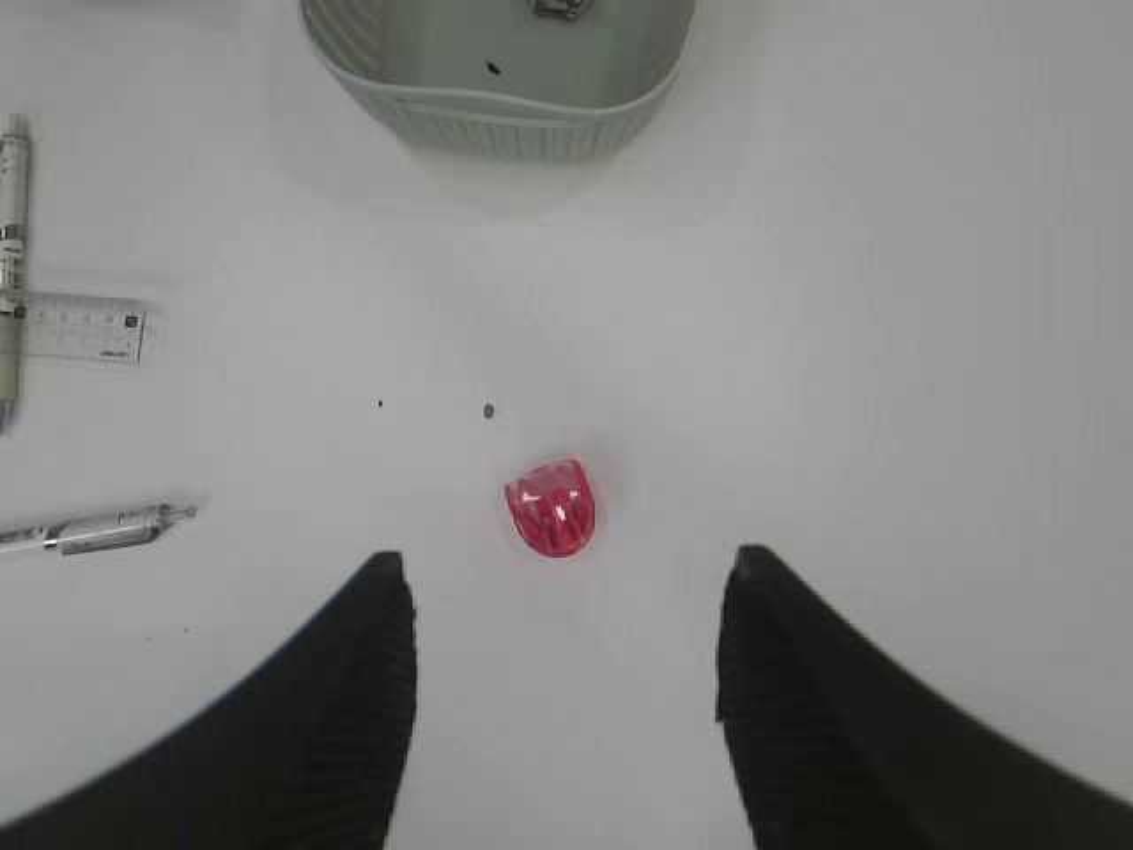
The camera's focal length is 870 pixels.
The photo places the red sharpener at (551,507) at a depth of 38 centimetres.
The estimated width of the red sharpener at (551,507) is 4 centimetres.
